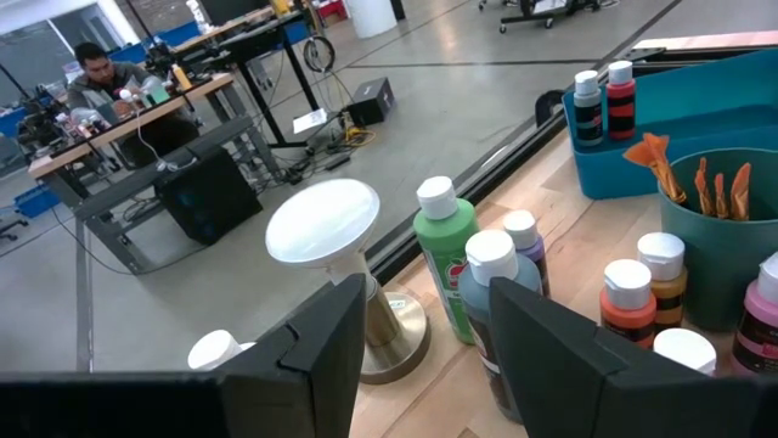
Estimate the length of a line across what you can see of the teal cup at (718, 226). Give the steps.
Physical size: about 13.5 cm
Endpoints: (718, 150), (718, 331)
Size in pixels = 331 - 150 = 181 px
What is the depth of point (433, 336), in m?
0.388
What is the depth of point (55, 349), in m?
2.184
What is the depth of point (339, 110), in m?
3.411
